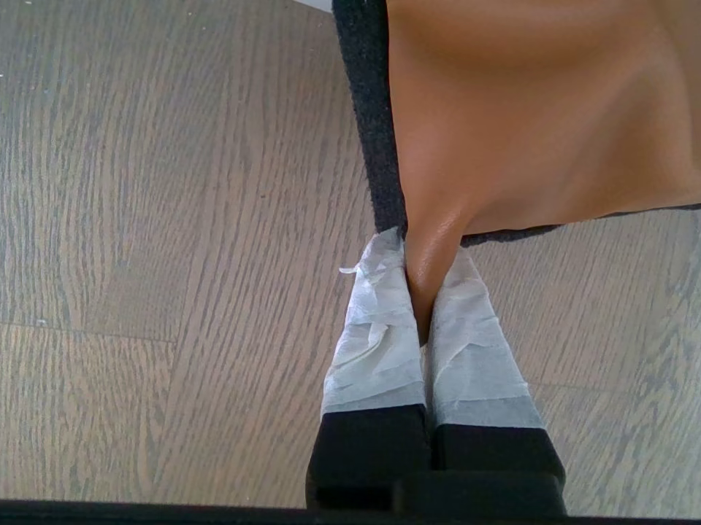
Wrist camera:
does the point at (258,191) sit further than 40 centimetres away from the lens
Yes or no?
No
does the point at (125,132) sit further than 40 centimetres away from the lens
Yes or no?
No
does the point at (207,237) sit further than 20 centimetres away from the lens
Yes or no?
Yes
does the point at (32,389) sit further than 73 centimetres away from the lens
Yes or no?
No
does the point at (690,502) sit further than 25 centimetres away from the lens
Yes or no?
Yes
